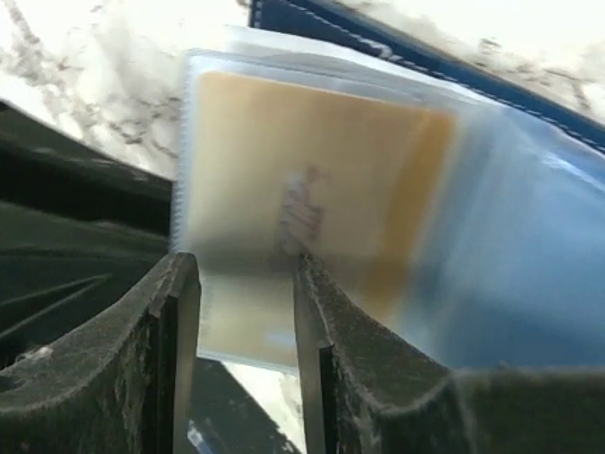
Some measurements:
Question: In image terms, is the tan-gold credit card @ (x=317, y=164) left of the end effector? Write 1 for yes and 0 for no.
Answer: 0

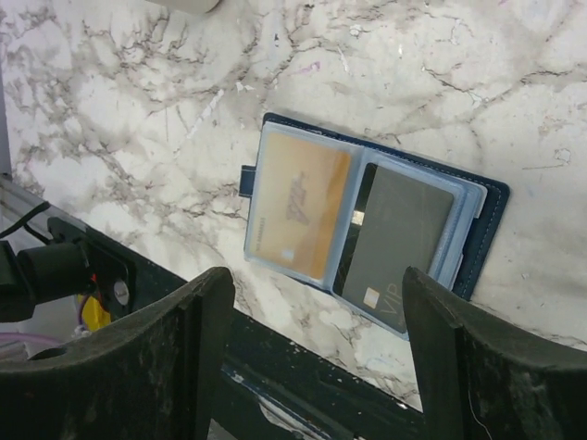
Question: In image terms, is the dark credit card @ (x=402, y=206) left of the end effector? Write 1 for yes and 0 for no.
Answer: 0

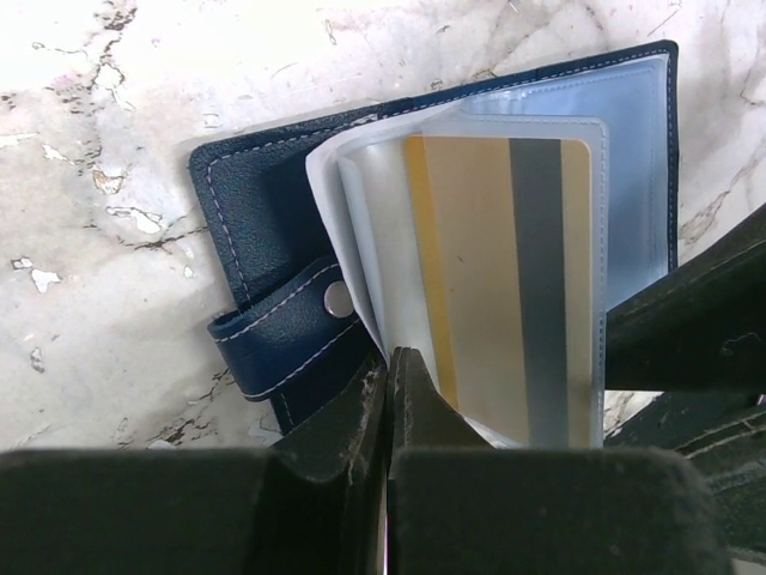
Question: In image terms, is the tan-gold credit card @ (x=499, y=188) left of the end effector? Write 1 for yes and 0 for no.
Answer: 0

